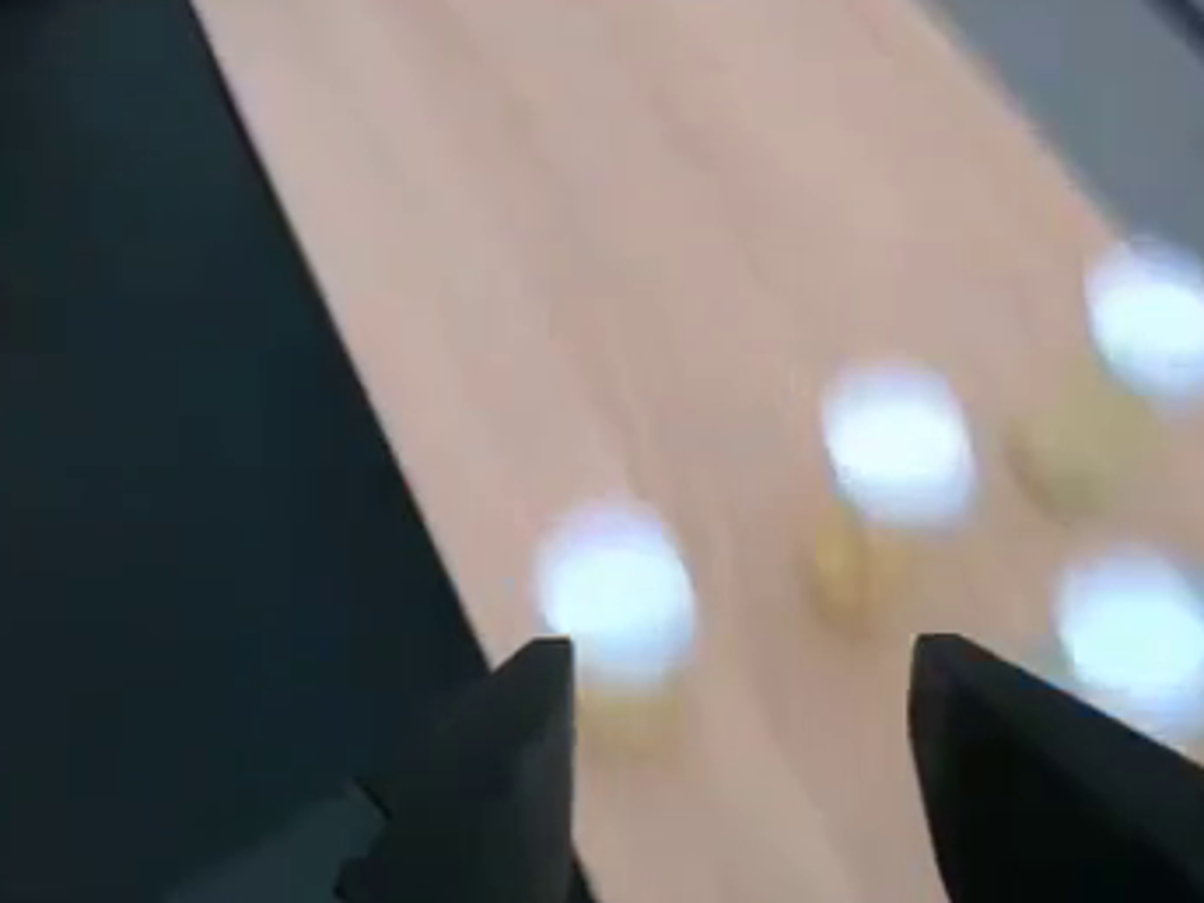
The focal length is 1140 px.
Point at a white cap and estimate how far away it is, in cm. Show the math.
Position in the image: (894, 425)
Opposite edges: (827, 446), (971, 446)
Apparent span = 971 - 827 = 144 px
True span ≈ 2.5 cm
Distance = focal length × true span / apparent span = 1140 × 2.5 / 144 = 19.8 cm
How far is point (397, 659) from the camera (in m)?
0.399
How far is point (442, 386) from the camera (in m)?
0.280
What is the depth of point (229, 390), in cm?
45.1
